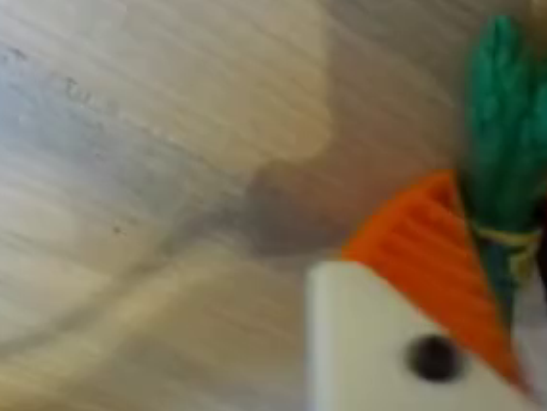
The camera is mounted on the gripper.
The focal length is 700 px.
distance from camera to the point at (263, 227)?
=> 0.193 m
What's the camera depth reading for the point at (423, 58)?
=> 0.176 m
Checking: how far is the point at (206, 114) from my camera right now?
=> 0.178 m
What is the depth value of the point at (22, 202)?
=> 0.184 m
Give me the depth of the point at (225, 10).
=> 0.167 m
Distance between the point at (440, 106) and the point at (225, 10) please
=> 0.061 m
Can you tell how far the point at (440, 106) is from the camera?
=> 0.182 m
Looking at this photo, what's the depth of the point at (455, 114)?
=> 0.183 m
